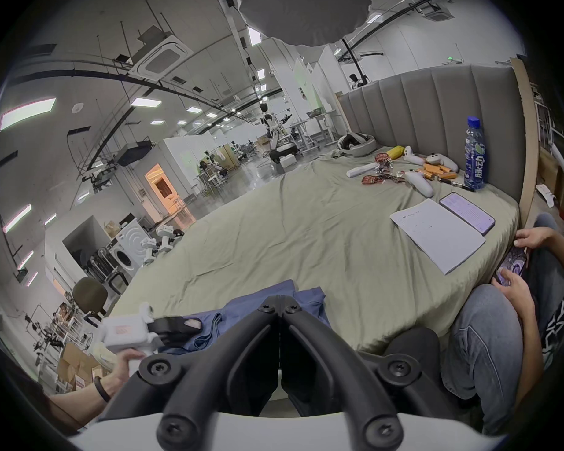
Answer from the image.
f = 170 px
Taking the spot at x=213, y=257 as the reference, the spot at x=224, y=88 is farther away by 5.4 metres.
Measured from the camera, the farther of the spot at x=136, y=167 and the spot at x=287, y=76 is the spot at x=136, y=167.
Of the spot at x=249, y=253 and the spot at x=230, y=127, the one sitting further away is the spot at x=230, y=127.
The image puts the spot at x=130, y=167 at a depth of 5.6 metres.
Measured in 3D, the distance from the spot at x=136, y=167 to the spot at x=213, y=257 is 8.6 metres.
The segment joining the spot at x=230, y=127 and the spot at x=130, y=167 has a length of 5.0 metres.
